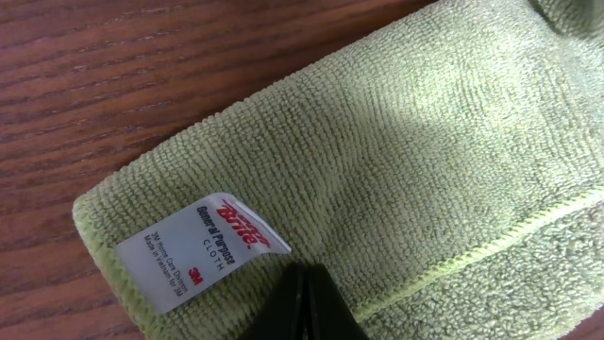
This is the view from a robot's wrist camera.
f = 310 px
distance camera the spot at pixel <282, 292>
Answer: about 7.2 cm
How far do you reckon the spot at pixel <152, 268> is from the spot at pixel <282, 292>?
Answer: about 3.9 cm
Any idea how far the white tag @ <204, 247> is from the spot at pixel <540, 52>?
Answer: about 12.7 cm
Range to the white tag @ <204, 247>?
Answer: about 8.7 cm
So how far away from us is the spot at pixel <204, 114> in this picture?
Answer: about 10.1 cm
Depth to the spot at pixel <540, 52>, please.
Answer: about 10.4 cm
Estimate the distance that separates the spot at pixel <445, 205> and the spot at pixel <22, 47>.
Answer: about 14.4 cm
